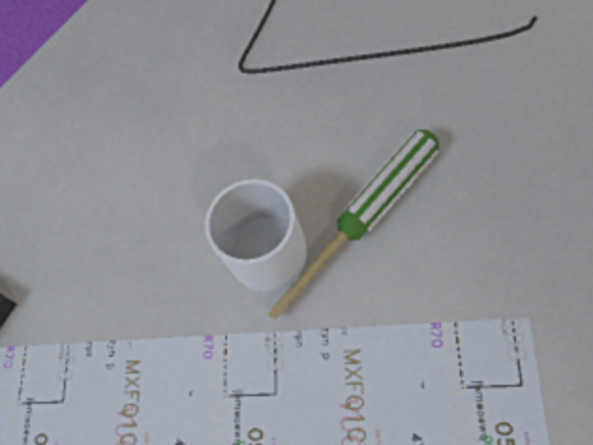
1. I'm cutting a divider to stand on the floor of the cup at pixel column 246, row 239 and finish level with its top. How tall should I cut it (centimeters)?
Roughly 4.3 centimetres.
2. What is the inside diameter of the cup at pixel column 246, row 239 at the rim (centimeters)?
Roughly 4.2 centimetres.
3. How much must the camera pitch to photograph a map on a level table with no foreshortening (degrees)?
Roughly 25 degrees.
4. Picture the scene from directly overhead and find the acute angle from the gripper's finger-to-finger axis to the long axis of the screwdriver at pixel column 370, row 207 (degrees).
Roughly 46 degrees.
